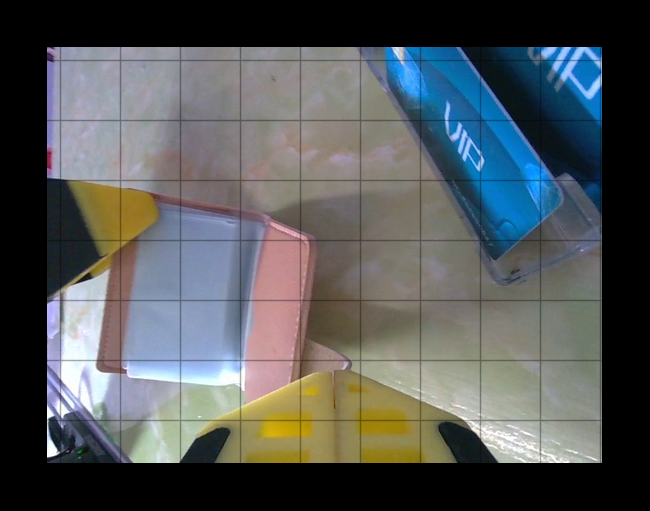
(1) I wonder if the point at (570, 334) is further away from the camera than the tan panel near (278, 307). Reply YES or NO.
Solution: NO
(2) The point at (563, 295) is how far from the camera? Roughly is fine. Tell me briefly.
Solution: Somewhere near 10 cm.
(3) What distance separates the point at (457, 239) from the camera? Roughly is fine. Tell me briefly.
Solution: 13 cm or so.
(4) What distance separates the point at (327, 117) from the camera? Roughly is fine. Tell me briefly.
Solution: The point at (327, 117) sits about 16 cm away.
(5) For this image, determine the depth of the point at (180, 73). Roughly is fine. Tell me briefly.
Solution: I'd estimate 26 cm.
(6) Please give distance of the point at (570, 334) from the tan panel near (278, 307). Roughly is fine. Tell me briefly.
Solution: About 10 cm, straight-line.
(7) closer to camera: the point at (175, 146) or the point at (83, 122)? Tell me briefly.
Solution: Looks like the point at (175, 146).
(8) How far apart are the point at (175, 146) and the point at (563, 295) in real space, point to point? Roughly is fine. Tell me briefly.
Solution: They're about 26 cm apart.
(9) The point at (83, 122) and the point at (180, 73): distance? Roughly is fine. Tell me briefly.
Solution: Roughly 23 cm.
